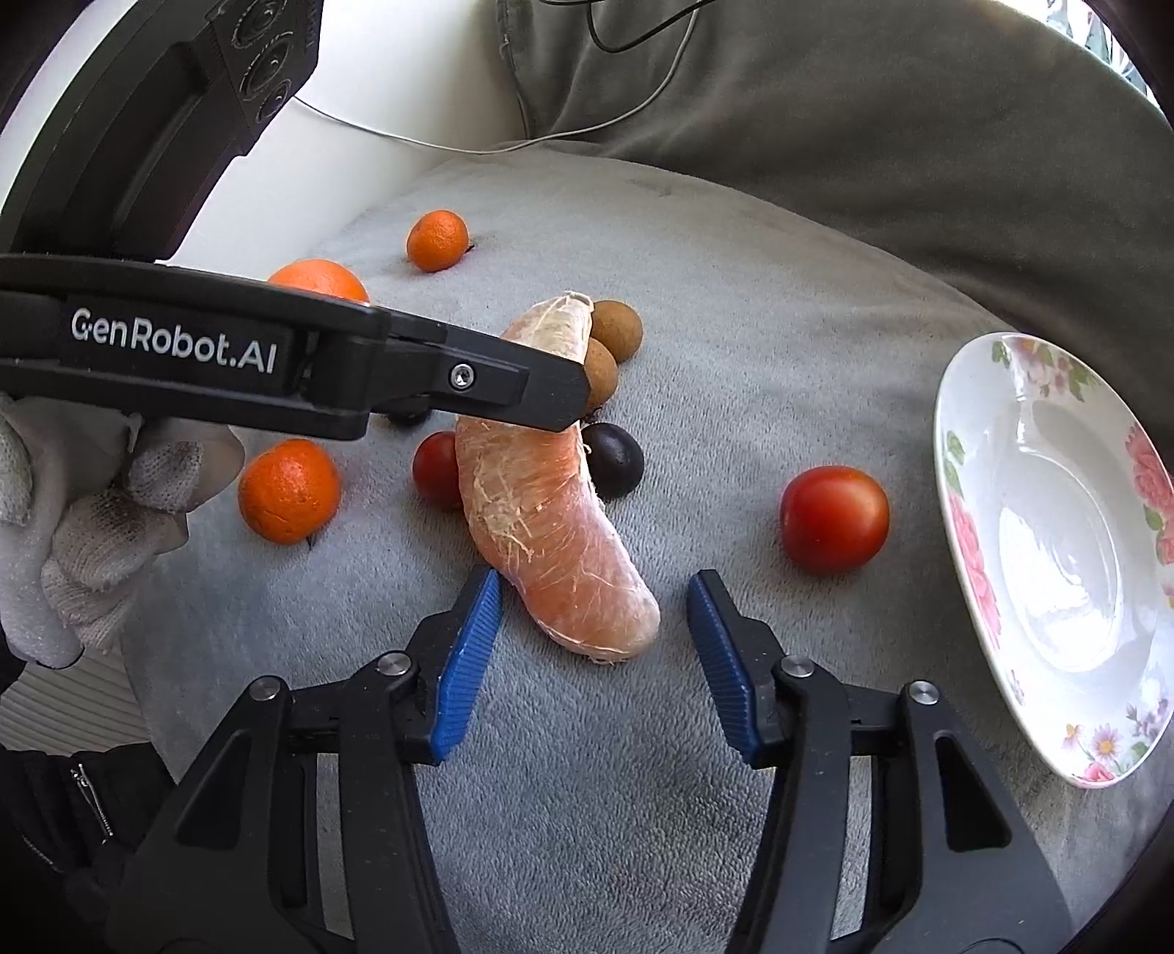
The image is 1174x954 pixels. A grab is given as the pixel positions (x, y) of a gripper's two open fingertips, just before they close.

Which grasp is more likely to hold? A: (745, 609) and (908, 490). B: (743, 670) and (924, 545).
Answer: A

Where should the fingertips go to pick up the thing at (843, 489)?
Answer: [[755, 470], [892, 586]]

